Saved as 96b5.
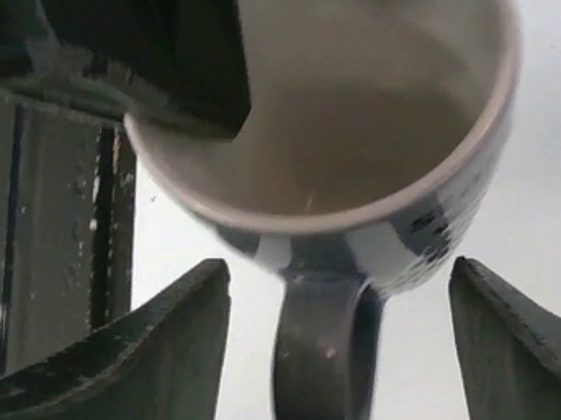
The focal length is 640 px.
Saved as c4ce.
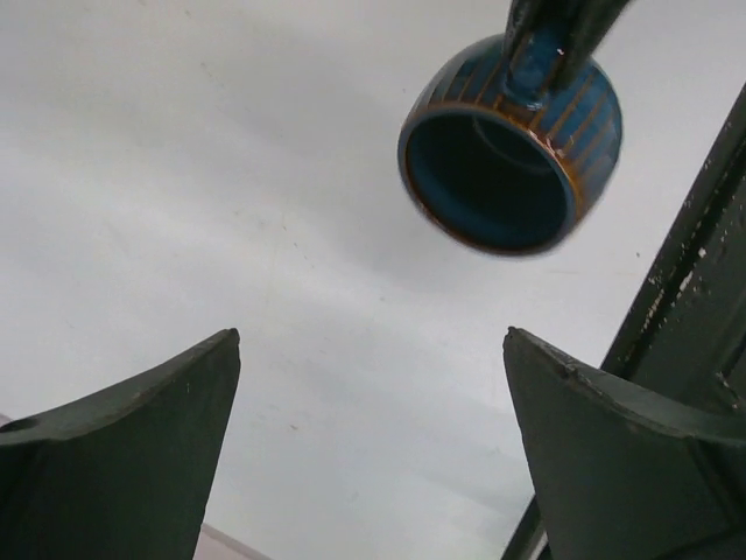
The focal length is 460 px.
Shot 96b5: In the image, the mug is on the right.
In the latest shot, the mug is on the right.
